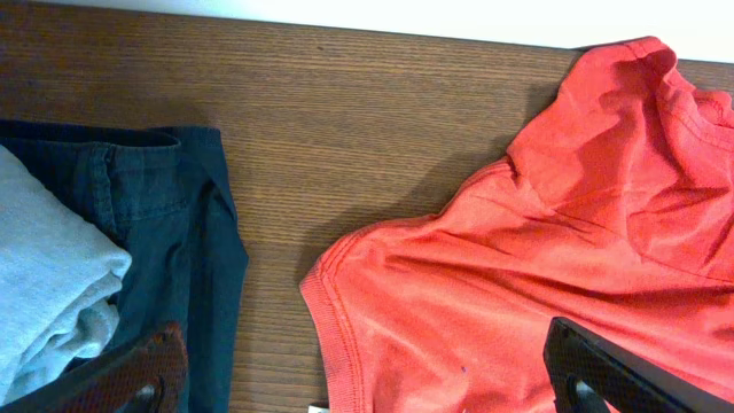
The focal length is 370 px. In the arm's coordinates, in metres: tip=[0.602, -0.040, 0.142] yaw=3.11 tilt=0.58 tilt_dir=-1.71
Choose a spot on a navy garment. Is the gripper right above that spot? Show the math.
Navy garment: pixel (184, 230)
Spot straight below the gripper: (350, 287)
Error right in the picture ≈ -0.097 m
Error up in the picture ≈ 0.033 m
Picture right, in the arm's axes = (cos(yaw), sin(yaw)) = (cos(3.11), sin(3.11)) = (-1.000, 0.032)
Picture up, in the arm's axes = (-sin(yaw), cos(yaw)) = (-0.032, -1.000)
Move = error right · picture right + error up · picture up = -0.097 · (-1.000, 0.032) + 0.033 · (-0.032, -1.000) = (0.096, -0.036) m
Goal = tip + move = (0.602, -0.040) + (0.096, -0.036) = (0.698, -0.076) m
Distance to move = √(0.096² + (-0.036)²) = 0.103 m
Lined up (within 0.02 m)? 0.103 ≥ 0.02, so no
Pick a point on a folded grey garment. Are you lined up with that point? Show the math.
Folded grey garment: pixel (46, 286)
Spot straight below the gripper: (350, 287)
Error right in the picture ≈ -0.126 m
Error up in the picture ≈ 0.006 m
Picture right, in the arm's axes = (cos(yaw), sin(yaw)) = (cos(3.11), sin(3.11)) = (-1.000, 0.032)
Picture up, in the arm's axes = (-sin(yaw), cos(yaw)) = (-0.032, -1.000)
Move = error right · picture right + error up · picture up = -0.126 · (-1.000, 0.032) + 0.006 · (-0.032, -1.000) = (0.126, -0.010) m
Goal = tip + move = (0.602, -0.040) + (0.126, -0.010) = (0.728, -0.050) m
Distance to move = √(0.126² + (-0.010)²) = 0.126 m
Lined up (within 0.02 m)? 0.126 ≥ 0.02, so no
